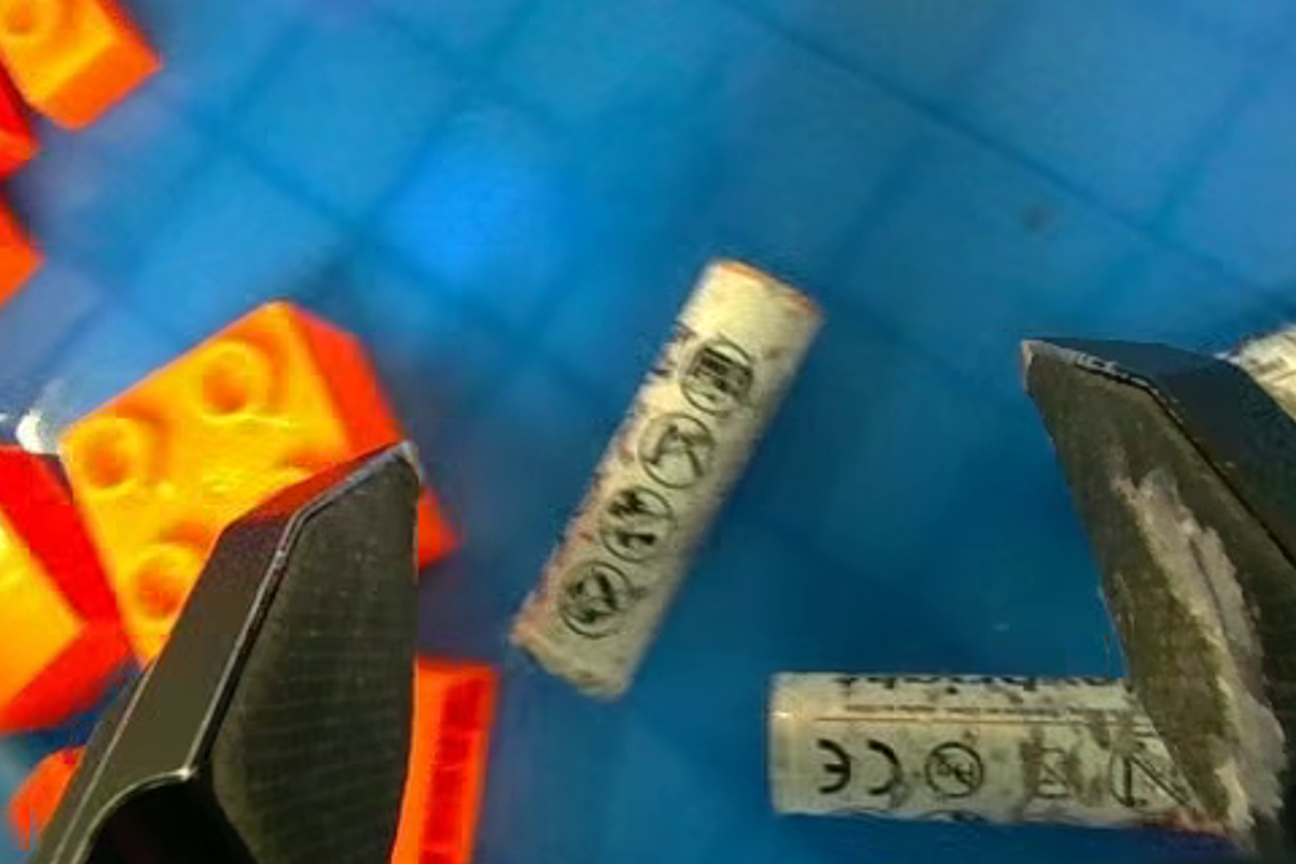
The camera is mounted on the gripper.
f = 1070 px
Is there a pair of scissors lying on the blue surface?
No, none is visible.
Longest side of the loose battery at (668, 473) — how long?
5 cm.
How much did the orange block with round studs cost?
The photo cannot show that.
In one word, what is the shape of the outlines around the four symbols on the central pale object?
Circular
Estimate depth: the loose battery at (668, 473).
12 cm.
